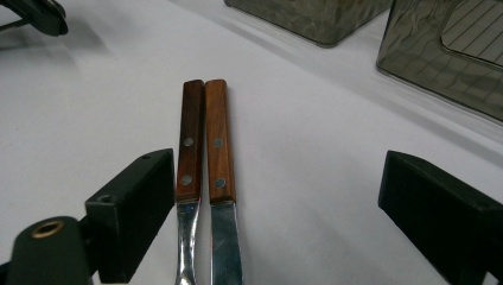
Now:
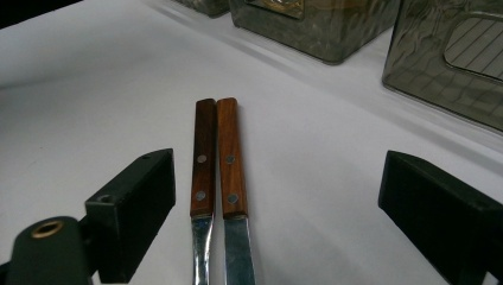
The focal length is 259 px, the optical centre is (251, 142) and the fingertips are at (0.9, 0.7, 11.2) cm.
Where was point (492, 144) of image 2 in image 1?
[485, 131]
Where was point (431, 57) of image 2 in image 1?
[427, 40]
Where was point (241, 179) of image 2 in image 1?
[229, 164]
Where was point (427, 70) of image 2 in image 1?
[423, 54]
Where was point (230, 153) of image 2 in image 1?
[218, 136]
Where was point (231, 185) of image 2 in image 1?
[219, 170]
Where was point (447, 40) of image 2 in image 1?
[445, 22]
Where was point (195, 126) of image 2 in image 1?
[182, 108]
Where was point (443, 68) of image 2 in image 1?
[439, 52]
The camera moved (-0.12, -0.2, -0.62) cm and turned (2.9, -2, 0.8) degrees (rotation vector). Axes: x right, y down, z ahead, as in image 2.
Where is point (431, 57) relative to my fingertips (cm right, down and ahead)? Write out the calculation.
In image 1: (427, 40)
Lens distortion: small
With the camera's turn undone = (427, 40) rotated by (-2.9, 2, -0.8) degrees = (436, 50)
Parallax in y = 50 - 57 = -7 px, too small to triangulate
Estimated depth: about 15.8 cm
Right of the camera = (x - centre x) * depth / focal length = (431 - 251) * 15.8 / 259 = 11.0 cm
Down from the camera = (y - centre y) * depth / focal length = (57 - 142) * 15.8 / 259 = -5.2 cm
From the fingertips = (right, down, depth) - fingertips = (11.0, -5.2, 15.8) - (0.9, 0.7, 11.2) = (10.1, -5.9, 4.6) cm
Between the fingers? no
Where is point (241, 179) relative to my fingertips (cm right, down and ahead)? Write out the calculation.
In image 1: (229, 164)
Lens distortion: small
With the camera's turn undone = (229, 164) rotated by (-2.9, 2, -0.8) degrees = (238, 177)
Parallax in x = 238 - 241 = -3 px, too small to triangulate
Estimated depth: about 14.9 cm
Right of the camera = (x - centre x) * depth / focal length = (241 - 251) * 14.9 / 259 = -0.6 cm
Down from the camera = (y - centre y) * depth / focal length = (179 - 142) * 14.9 / 259 = 2.1 cm
From the fingertips = (right, down, depth) - fingertips = (-0.6, 2.1, 14.9) - (0.9, 0.7, 11.2) = (-1.5, 1.4, 3.7) cm
Between the fingers? no
